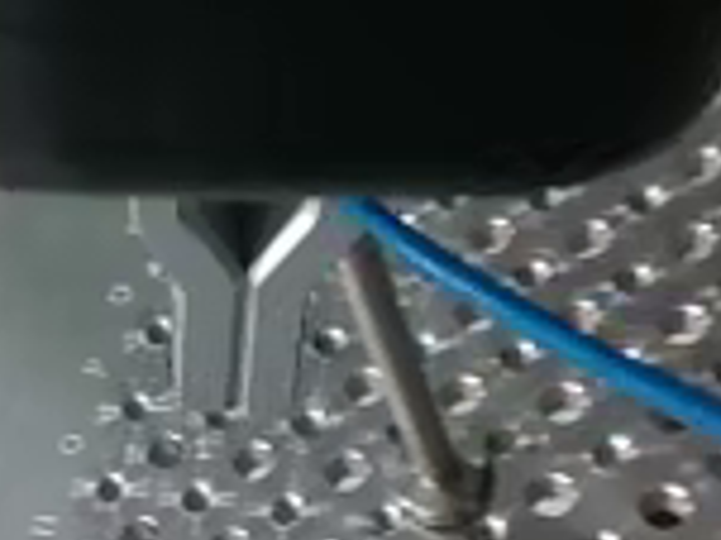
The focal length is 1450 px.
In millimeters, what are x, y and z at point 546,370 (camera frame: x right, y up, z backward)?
(36, -20, -294)

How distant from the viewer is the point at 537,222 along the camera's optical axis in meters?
0.318

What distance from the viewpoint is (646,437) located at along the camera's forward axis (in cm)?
28.2

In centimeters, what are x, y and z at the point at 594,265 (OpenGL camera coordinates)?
(4.7, 0.1, -30.8)

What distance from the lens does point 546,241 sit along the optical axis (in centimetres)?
31.4

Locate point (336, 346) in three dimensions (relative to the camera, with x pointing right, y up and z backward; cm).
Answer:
(-0.5, -1.6, -31.0)

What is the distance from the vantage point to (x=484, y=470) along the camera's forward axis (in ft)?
0.931

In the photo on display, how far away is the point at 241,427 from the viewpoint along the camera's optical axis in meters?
0.300

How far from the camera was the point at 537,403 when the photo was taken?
0.290 metres

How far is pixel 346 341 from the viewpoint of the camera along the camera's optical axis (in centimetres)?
30.7

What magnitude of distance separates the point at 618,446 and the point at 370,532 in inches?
1.93

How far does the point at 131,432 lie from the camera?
305mm

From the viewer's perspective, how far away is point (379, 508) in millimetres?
283
